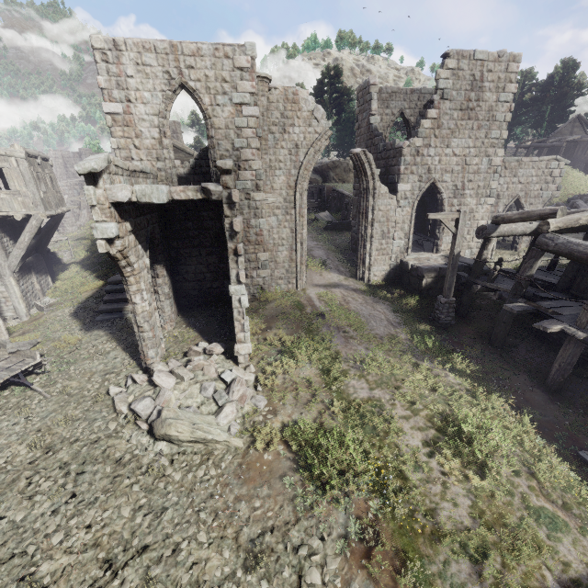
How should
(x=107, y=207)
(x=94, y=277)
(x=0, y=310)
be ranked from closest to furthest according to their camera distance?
(x=107, y=207) < (x=0, y=310) < (x=94, y=277)

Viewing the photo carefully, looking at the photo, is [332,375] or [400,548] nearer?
[400,548]

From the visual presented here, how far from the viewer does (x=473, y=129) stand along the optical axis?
1509 cm

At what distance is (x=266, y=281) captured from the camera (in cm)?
1506

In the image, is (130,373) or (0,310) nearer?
(130,373)

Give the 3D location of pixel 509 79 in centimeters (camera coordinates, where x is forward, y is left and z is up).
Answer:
(1464, -1073, 1068)

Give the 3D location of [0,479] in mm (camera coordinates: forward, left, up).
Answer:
(7102, 7090, -4472)

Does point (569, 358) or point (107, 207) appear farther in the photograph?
point (569, 358)

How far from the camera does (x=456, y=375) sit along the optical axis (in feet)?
32.2

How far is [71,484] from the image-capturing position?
22.5ft

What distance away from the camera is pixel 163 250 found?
40.9 feet

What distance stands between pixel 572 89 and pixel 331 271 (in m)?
67.8

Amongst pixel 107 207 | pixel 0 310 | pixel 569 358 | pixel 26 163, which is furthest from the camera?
pixel 0 310

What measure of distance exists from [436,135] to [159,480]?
58.9 ft

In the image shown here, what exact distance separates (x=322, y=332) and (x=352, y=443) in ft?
18.3

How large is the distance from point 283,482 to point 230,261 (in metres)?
6.51

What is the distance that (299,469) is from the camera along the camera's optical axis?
7.04m

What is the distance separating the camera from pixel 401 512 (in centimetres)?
611

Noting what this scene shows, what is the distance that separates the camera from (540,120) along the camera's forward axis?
5481cm

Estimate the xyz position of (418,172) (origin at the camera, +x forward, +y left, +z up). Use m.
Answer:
(15.24, -6.45, 6.31)

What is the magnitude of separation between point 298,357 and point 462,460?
5.49m

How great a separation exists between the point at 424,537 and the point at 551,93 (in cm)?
7627

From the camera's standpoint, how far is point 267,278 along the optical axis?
15086 mm
